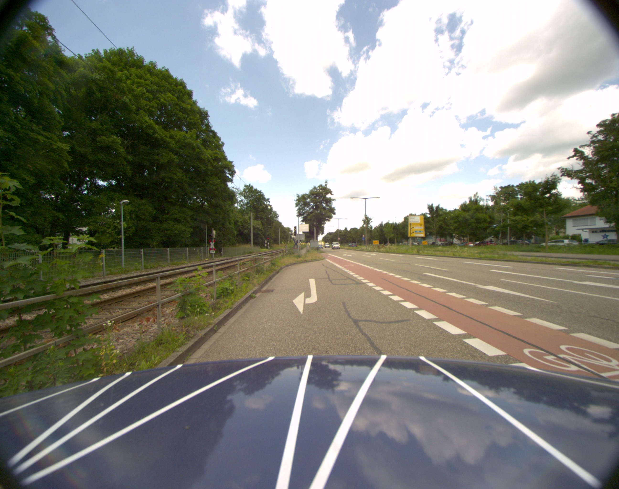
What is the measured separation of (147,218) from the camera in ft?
59.0

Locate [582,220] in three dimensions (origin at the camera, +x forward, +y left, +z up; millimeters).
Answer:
(43430, -54352, 5296)

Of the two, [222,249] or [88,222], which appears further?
[222,249]

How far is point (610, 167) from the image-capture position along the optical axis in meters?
23.5

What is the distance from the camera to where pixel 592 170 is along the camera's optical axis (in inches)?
913

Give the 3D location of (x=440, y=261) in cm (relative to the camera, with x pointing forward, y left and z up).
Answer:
(1587, -945, -109)

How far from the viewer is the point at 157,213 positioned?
20696mm

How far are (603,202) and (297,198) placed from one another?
3905cm

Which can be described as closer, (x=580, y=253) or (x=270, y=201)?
(x=580, y=253)

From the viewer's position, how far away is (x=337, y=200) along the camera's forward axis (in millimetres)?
40110

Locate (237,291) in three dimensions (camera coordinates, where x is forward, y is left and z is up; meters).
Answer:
(6.34, 2.14, -1.29)

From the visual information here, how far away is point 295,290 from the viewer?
802 cm

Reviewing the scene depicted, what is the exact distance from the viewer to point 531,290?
6792 millimetres

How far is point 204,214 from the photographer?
26066 mm

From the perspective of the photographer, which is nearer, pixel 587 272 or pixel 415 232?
pixel 587 272

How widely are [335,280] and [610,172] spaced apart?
3524 cm

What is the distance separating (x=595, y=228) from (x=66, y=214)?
63.6 meters

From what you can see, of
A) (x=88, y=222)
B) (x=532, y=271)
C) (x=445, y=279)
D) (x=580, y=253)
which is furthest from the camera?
(x=580, y=253)

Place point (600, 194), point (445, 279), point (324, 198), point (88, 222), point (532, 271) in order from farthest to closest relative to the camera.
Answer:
point (324, 198) → point (600, 194) → point (88, 222) → point (532, 271) → point (445, 279)

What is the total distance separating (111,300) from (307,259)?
667 inches

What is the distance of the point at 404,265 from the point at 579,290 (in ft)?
26.5

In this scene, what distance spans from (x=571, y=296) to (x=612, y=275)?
5461mm

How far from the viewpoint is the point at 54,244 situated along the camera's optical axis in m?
16.4
